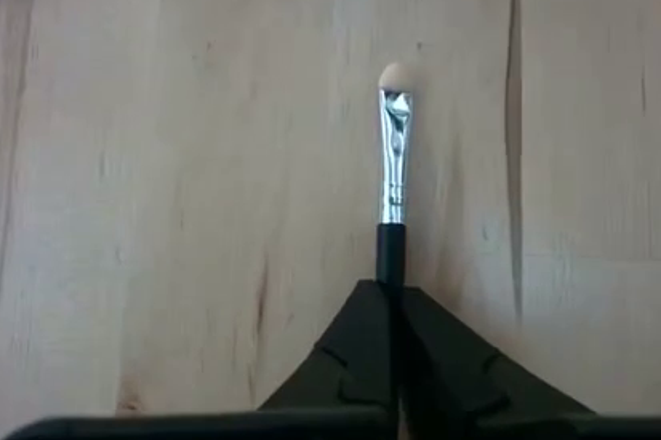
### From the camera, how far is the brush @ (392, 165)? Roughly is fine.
4 inches.

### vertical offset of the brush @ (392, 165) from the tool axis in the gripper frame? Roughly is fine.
1 inch up.

